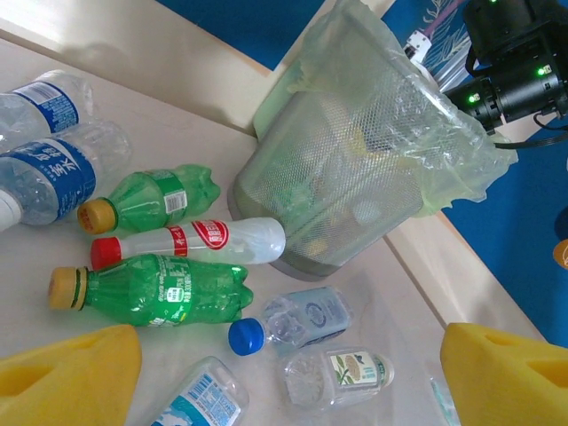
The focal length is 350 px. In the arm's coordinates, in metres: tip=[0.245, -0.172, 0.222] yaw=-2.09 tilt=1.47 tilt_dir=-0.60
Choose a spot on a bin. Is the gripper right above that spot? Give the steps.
Bin: at (354, 178)
Going straight down, the gripper lands: below the picture
Error right in the picture ≈ 0.120 m
Error up in the picture ≈ 0.284 m
Picture right, in the arm's axes = (cos(yaw), sin(yaw)) = (cos(-2.09), sin(-2.09)) = (-0.496, -0.868)
Picture up, in the arm's axes = (-sin(yaw), cos(yaw)) = (0.868, -0.496)
Move = error right · picture right + error up · picture up = 0.120 · (-0.496, -0.868) + 0.284 · (0.868, -0.496) = (0.187, -0.245) m
New position = tip + move = (0.245, -0.172) + (0.187, -0.245) = (0.432, -0.417) m
Distance to move = √(0.187² + (-0.245)²) = 0.308 m
Lined up (within 0.02 m)? 0.308 ≥ 0.02, so no
